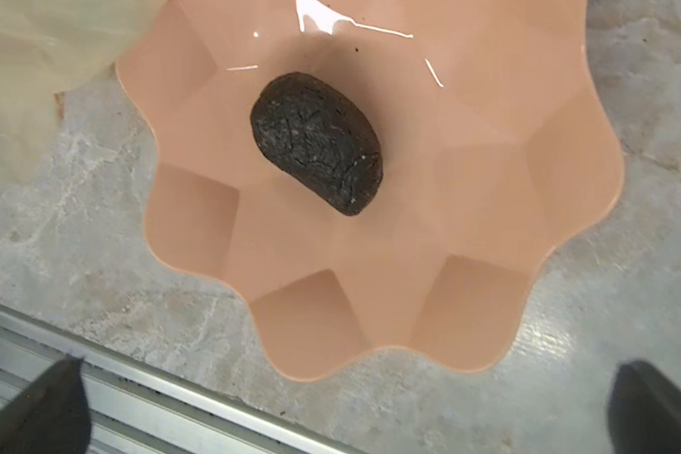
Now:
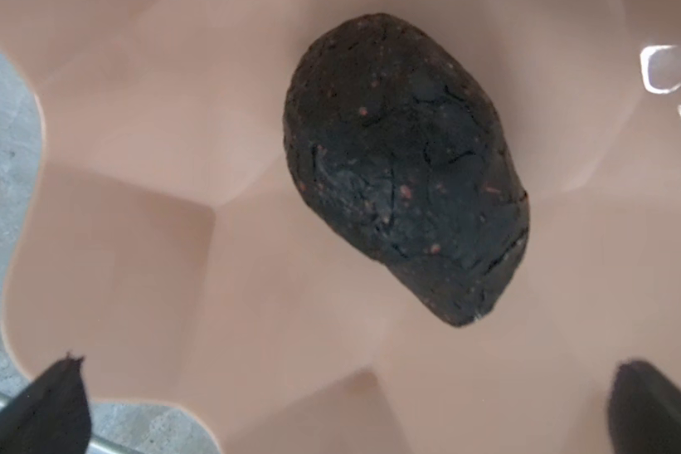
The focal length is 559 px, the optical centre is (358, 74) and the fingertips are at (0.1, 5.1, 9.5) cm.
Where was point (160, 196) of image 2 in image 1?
[210, 181]
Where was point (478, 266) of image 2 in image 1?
[342, 166]
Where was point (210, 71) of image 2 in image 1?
[226, 119]
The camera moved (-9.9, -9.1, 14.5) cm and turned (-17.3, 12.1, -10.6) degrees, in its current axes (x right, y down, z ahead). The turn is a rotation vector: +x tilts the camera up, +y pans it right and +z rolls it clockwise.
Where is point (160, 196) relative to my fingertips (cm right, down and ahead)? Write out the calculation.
Match in image 1: (210, 181)
Lens distortion: small
Without the rotation = (210, 181) rotated by (17.3, -12.1, 10.6) degrees = (72, -30)
Disparity in y = -30 - 196 = -226 px
Pixels from centre = -30 - 74 = -104 px
Depth = (focal length * move down - pixels from centre * move ahead) / disparity = (559 * (-9.1) - (-104) * 14.5) / (-226) = (-5086.9 - (-1508)) / (-226) = -3578.9 / (-226) = 15.8 cm
Right of the camera ~ -5.6 cm
Down from the camera ~ 3.2 cm
Offset = (right, down, depth) - fingertips = (-5.6, 3.2, 15.8) - (0.1, 5.1, 9.5) = (-5.7, -1.9, 6.3) cm
If I closed now, would that point be between the fingertips? no
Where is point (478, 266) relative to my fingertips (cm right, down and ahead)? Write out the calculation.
Match in image 1: (342, 166)
Lens distortion: small
Without the rotation = (342, 166) rotated by (17.3, -12.1, 10.6) degrees = (220, -20)
Disparity in y = -20 - 266 = -286 px
Pixels from centre = -20 - 74 = -94 px
Depth = (focal length * move down - pixels from centre * move ahead) / disparity = (559 * (-9.1) - (-94) * 14.5) / (-286) = (-5086.9 - (-1363)) / (-286) = -3723.9 / (-286) = 13.0 cm
Right of the camera ~ 2.8 cm
Down from the camera ~ 4.2 cm
Offset = (right, down, depth) - fingertips = (2.8, 4.2, 13.0) - (0.1, 5.1, 9.5) = (2.7, -0.9, 3.5) cm
If I closed now, would that point be between the fingertips? no
